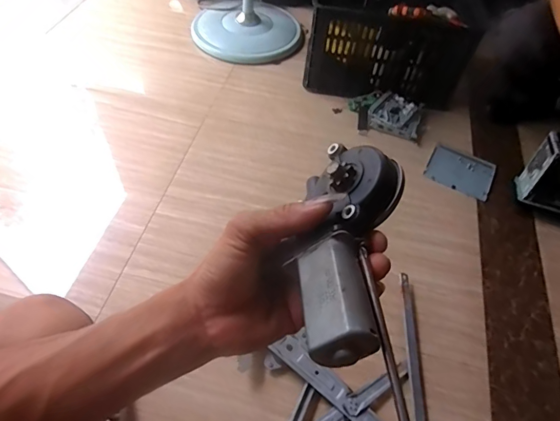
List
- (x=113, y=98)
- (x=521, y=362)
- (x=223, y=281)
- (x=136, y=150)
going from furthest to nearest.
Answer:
(x=113, y=98)
(x=136, y=150)
(x=521, y=362)
(x=223, y=281)

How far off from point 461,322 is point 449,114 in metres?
0.74

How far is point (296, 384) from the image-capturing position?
2.579ft

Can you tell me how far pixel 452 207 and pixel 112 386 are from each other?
1.01 meters

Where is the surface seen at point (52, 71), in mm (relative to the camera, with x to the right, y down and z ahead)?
(-916, -561, 1655)

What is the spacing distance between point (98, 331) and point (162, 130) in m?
1.03

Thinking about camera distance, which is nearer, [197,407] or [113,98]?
[197,407]

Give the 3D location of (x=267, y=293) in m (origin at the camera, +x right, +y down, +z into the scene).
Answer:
(-0.009, 0.058, 0.284)

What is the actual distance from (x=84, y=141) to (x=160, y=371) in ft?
5.73

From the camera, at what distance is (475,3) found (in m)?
1.22

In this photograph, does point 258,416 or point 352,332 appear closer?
point 352,332

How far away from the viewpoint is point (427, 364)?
0.86 metres

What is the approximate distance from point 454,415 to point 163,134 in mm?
1023

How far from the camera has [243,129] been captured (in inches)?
50.21

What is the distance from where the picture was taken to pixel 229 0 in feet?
5.49

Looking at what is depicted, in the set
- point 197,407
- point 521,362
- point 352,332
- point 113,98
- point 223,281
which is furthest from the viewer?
point 113,98

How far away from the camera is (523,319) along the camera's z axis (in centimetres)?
91.4

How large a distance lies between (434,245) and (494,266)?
144mm

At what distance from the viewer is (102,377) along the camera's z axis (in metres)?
0.27

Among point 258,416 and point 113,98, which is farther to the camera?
point 113,98

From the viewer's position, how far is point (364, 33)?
1219mm

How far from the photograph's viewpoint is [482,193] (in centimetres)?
113.6

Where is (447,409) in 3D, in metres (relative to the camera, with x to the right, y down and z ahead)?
(0.332, 0.395, 0.815)
